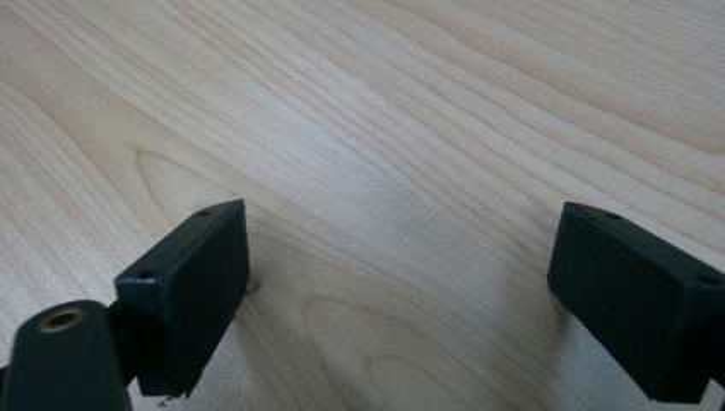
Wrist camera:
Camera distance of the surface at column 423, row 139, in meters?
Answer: Depth: 0.121m.
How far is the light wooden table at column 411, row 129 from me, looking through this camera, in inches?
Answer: The camera is 4.9in from the light wooden table at column 411, row 129.
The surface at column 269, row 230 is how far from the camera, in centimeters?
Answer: Looks like 10.7cm.
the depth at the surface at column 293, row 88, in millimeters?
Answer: Roughly 132mm.
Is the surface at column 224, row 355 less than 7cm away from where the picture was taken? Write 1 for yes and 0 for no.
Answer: 0
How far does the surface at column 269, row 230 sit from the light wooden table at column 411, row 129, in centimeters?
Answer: Approximately 5.6cm.
